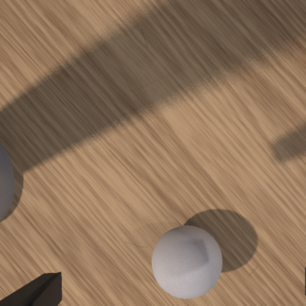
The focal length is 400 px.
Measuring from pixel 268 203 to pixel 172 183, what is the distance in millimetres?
62

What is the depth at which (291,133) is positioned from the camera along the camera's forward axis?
222mm

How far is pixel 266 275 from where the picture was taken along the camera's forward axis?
246 millimetres

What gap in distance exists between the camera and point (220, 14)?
222 mm

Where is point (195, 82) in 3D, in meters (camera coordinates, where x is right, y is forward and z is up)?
(0.025, 0.236, 0.042)

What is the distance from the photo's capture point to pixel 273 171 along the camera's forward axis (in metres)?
0.230

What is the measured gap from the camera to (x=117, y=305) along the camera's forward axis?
0.960 feet

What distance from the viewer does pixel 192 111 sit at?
0.241 meters

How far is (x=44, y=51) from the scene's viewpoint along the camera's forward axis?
0.881 ft

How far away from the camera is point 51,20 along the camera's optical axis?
0.262 metres

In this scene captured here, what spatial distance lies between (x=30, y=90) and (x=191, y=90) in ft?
0.374

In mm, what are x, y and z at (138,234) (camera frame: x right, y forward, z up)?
(-10, 273, -56)

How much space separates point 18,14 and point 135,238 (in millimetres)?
167

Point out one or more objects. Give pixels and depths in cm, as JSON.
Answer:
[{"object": "ball", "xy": [187, 262], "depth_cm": 21.9}]

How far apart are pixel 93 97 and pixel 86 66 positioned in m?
0.020
